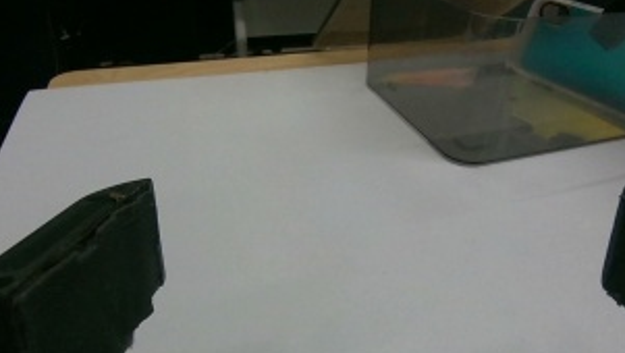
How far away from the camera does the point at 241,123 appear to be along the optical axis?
0.350m

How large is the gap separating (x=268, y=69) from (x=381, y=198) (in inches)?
8.95

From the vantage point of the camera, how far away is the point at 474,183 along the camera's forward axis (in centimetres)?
28.6

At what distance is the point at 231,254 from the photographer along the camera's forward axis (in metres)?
0.233

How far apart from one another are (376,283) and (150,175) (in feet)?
0.531

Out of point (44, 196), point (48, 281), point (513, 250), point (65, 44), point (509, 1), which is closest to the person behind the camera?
point (48, 281)

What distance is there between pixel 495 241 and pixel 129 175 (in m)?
0.224

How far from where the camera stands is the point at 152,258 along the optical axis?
0.296 feet

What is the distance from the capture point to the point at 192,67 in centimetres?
49.5

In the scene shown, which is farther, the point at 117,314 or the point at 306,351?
the point at 306,351

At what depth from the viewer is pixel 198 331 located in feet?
0.639

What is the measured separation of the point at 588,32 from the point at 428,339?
8.38 inches

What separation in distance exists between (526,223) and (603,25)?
0.133 metres

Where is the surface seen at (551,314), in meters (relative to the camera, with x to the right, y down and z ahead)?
(0.110, 0.064, 0.199)

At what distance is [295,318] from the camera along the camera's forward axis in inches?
7.85

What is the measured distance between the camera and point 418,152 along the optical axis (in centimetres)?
31.7

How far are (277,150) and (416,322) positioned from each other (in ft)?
0.534

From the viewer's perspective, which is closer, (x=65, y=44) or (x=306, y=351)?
(x=306, y=351)

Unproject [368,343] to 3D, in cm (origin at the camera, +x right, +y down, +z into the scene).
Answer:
(2.4, 7.1, 18.8)

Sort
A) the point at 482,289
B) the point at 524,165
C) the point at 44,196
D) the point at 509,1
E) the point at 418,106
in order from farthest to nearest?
the point at 509,1
the point at 418,106
the point at 524,165
the point at 44,196
the point at 482,289

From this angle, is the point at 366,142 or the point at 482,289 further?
the point at 366,142

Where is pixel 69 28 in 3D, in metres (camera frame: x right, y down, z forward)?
(-0.860, -0.527, 1.656)

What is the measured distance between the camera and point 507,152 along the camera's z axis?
302mm
